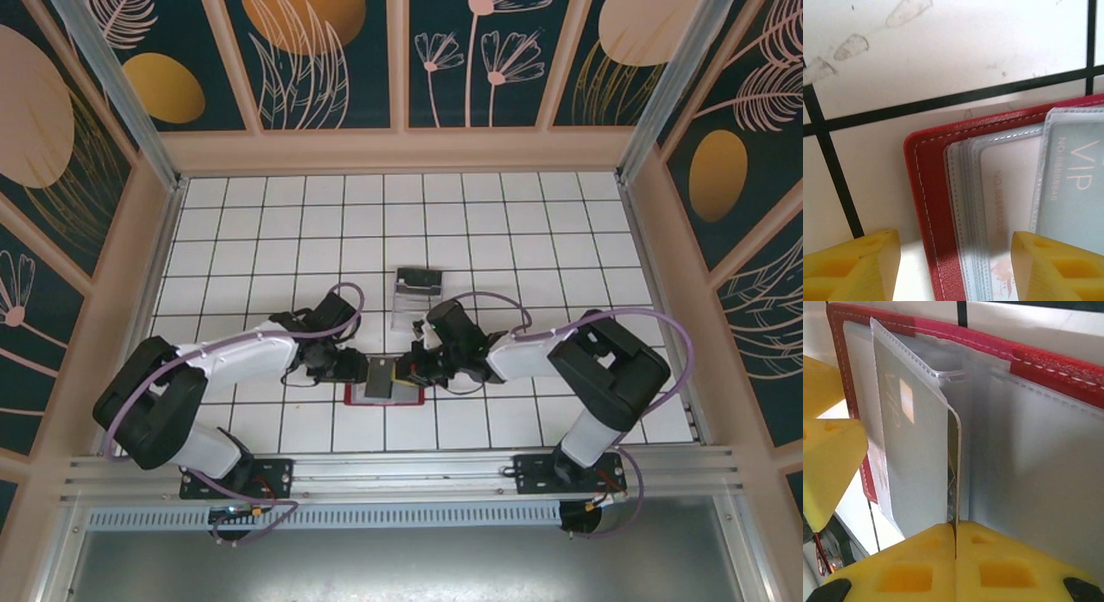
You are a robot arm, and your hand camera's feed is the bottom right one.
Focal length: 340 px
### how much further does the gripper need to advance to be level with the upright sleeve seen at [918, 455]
That'd be 2.3 cm.

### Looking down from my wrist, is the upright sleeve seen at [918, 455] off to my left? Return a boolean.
True

